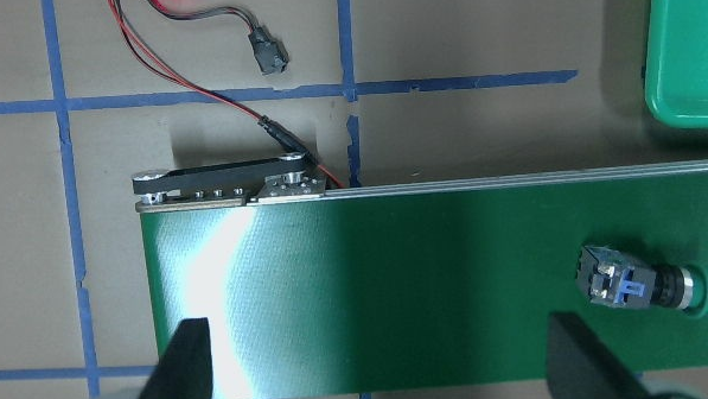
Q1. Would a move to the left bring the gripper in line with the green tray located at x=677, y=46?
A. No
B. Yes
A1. A. No

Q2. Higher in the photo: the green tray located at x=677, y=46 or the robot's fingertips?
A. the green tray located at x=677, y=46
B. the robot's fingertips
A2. A. the green tray located at x=677, y=46

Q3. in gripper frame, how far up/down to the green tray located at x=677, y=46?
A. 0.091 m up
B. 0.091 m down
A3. A. 0.091 m up

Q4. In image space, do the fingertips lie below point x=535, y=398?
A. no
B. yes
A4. A. no

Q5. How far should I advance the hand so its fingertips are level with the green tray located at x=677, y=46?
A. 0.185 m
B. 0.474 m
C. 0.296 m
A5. C. 0.296 m

